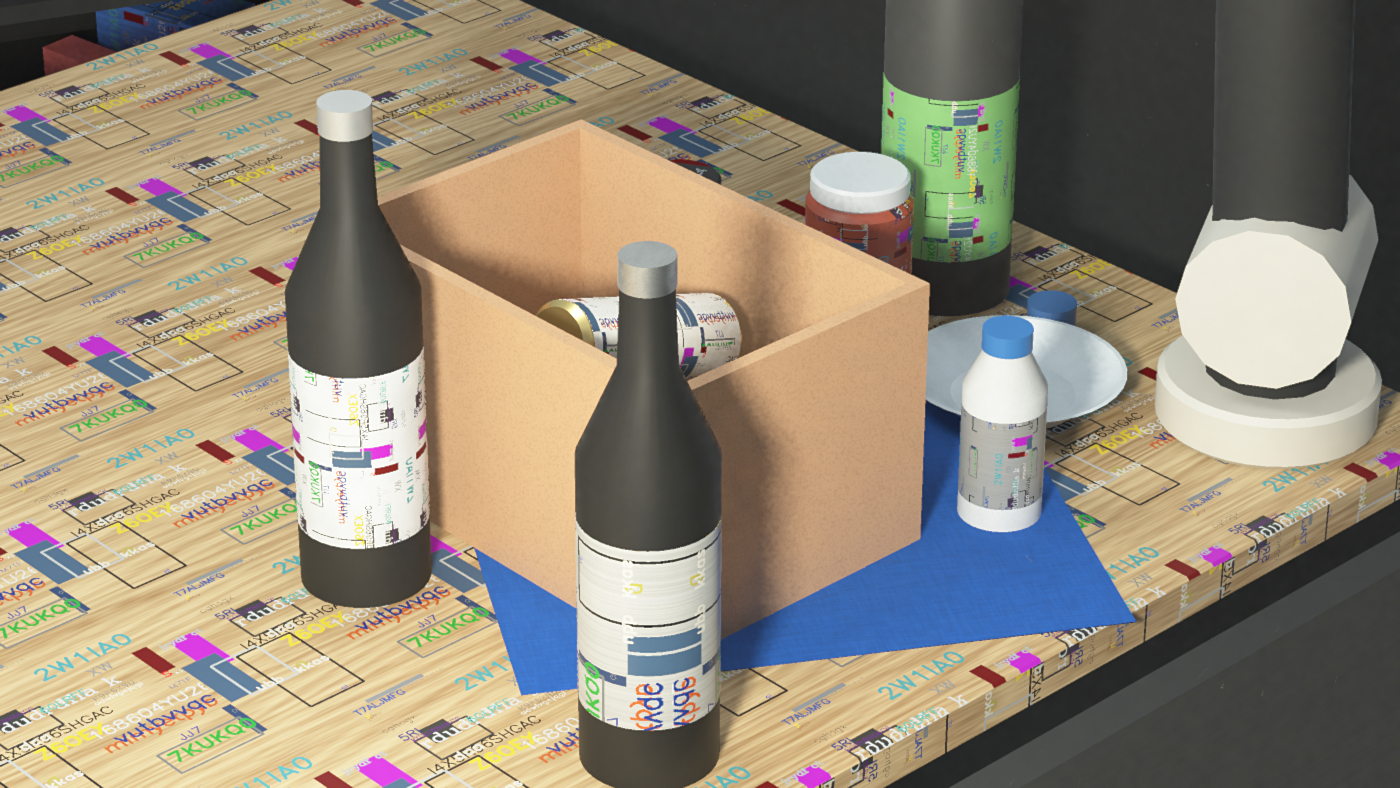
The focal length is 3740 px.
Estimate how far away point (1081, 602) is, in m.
2.149
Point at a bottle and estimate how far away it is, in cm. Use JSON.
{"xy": [648, 551], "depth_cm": 191.1}
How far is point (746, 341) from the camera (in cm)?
225.6
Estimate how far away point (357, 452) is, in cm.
209.3
